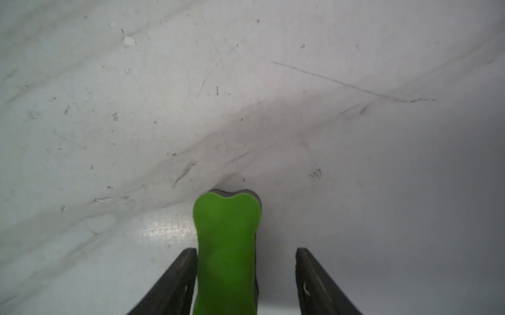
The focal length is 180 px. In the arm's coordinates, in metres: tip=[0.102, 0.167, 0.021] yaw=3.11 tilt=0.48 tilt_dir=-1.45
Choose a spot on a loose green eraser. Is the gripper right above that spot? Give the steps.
Loose green eraser: pixel (227, 245)
Where the gripper would land: (247, 258)
Gap right in the picture ≈ -0.009 m
Gap up in the picture ≈ 0.010 m
Picture right, in the arm's axes = (cos(yaw), sin(yaw)) = (cos(3.11), sin(3.11)) = (-1.000, 0.032)
Picture up, in the arm's axes = (-sin(yaw), cos(yaw)) = (-0.032, -1.000)
Move = gap right * picture right + gap up * picture up = -0.009 * (-1.000, 0.032) + 0.010 * (-0.032, -1.000) = (0.009, -0.010) m
New position = tip + move = (0.102, 0.167) + (0.009, -0.010) = (0.111, 0.157) m
Length of the move = sqrt(0.009^2 + (-0.010)^2) = 0.013 m
Lined up (within 0.02 m)? 0.013 < 0.02, so yes
